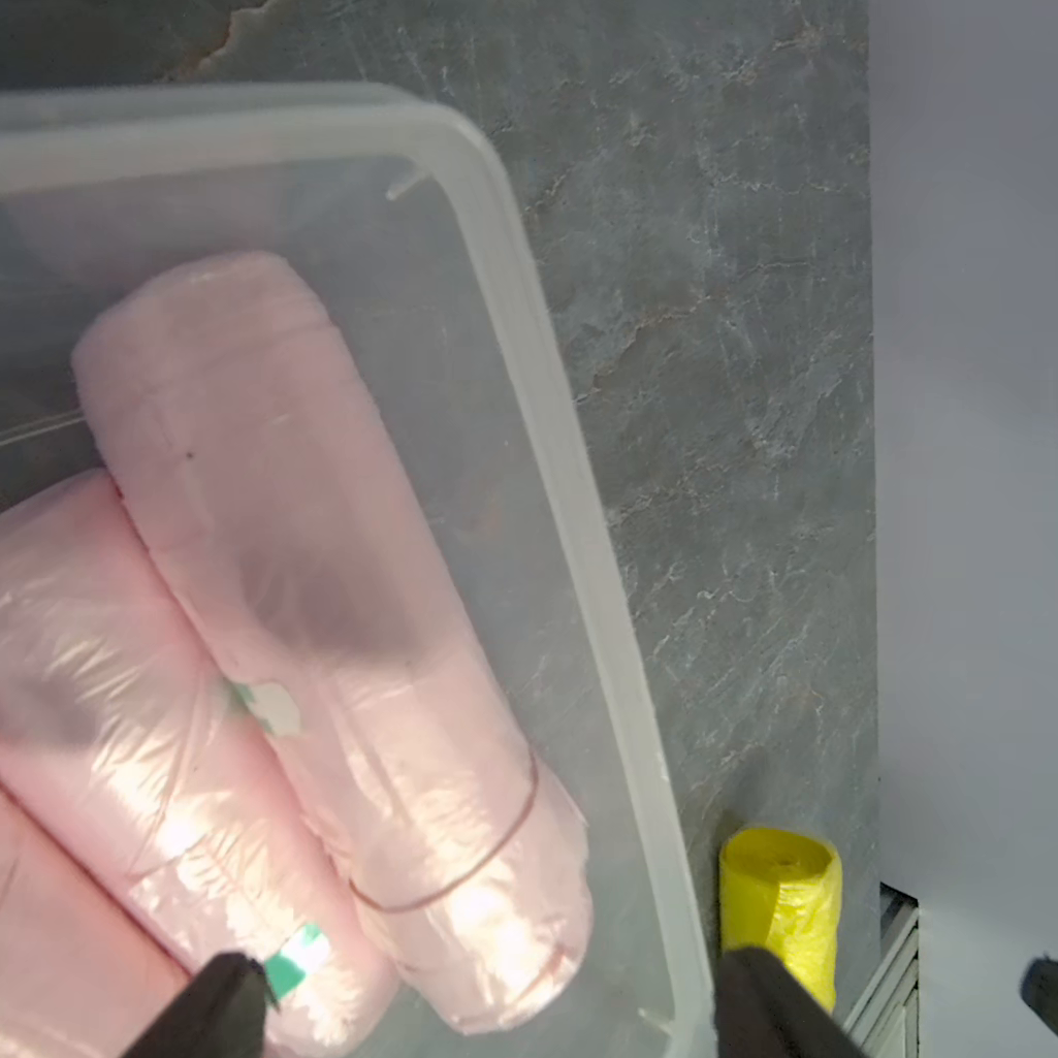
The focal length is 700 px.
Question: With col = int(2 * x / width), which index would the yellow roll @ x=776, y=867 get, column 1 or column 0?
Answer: column 1

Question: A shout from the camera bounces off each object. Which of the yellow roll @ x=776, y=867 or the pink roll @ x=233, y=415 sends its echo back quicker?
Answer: the pink roll

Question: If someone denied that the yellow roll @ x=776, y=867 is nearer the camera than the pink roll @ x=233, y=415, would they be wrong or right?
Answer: right

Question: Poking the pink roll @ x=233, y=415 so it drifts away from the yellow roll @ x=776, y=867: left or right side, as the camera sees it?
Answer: right

